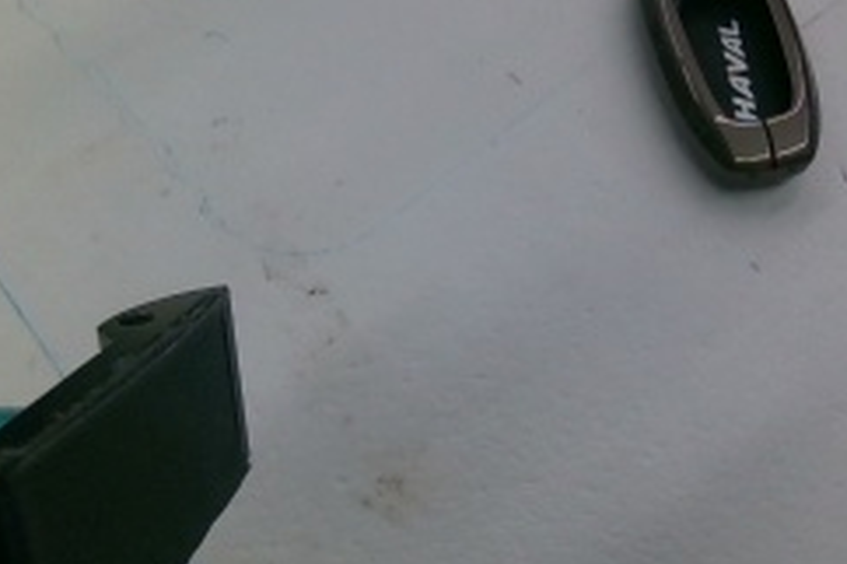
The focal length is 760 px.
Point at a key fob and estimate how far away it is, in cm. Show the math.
Location: (726, 40)
Opposite edges: (666, 73), (795, 30)
Size in the image = √((795 − 666)² + (73 − 30)²) = 136 px
True size ≈ 3.8 cm
Distance = focal length × true size ÷ size in the image = 760 × 3.8 ÷ 136 = 21.2 cm
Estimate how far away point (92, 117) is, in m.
0.23
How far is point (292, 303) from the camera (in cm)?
19.3
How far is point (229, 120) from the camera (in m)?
0.22
